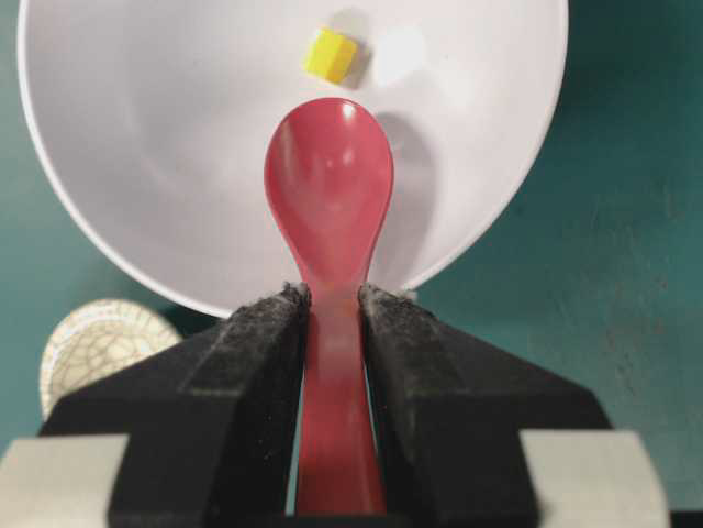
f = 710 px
Prompt: At what distance from the camera does pixel [620, 78] appear? Reply in plain English.
Response: Pixel [620, 78] lies at roughly 0.237 m from the camera.

Prompt: How far back from the lens is the block at [331, 55]? Reply in plain English.
Response: In this image, the depth of the block at [331, 55] is roughly 0.227 m.

Prompt: Find the depth of the spoon at [330, 198]. Reply in plain English.
Response: The distance from the camera to the spoon at [330, 198] is 0.191 m.

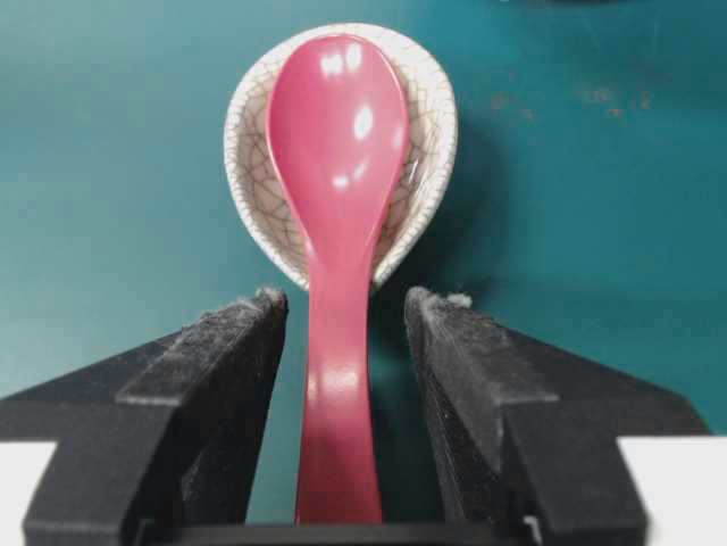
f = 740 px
Prompt: At what distance from the camera does pixel [531, 224] appear? Reply in plain English.
Response: Pixel [531, 224] lies at roughly 0.209 m from the camera.

Prompt: How far back from the lens is pixel [621, 292]? Reply in plain English.
Response: In this image, the depth of pixel [621, 292] is roughly 0.196 m.

Prompt: Find the depth of the spoon at [337, 181]. Reply in plain English.
Response: The distance from the camera to the spoon at [337, 181] is 0.195 m.

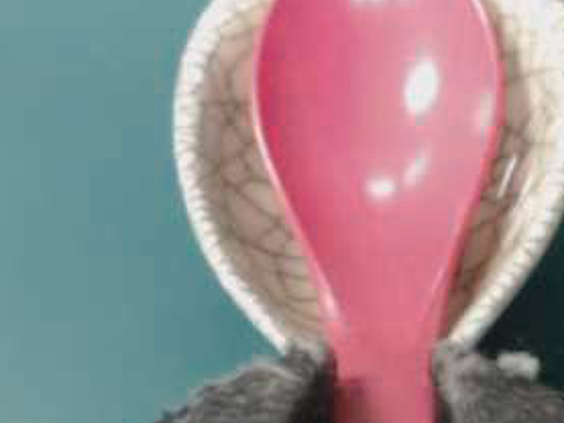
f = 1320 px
Prompt: At what distance from the camera does the spoon at [377, 118] appear? Reply in plain English.
Response: The spoon at [377, 118] lies at roughly 0.200 m from the camera.

Prompt: How far back from the lens is pixel [165, 153]? Reply in plain English.
Response: In this image, the depth of pixel [165, 153] is roughly 0.237 m.

Prompt: Find the depth of pixel [277, 118]. Reply in plain English.
Response: The distance from the camera to pixel [277, 118] is 0.202 m.

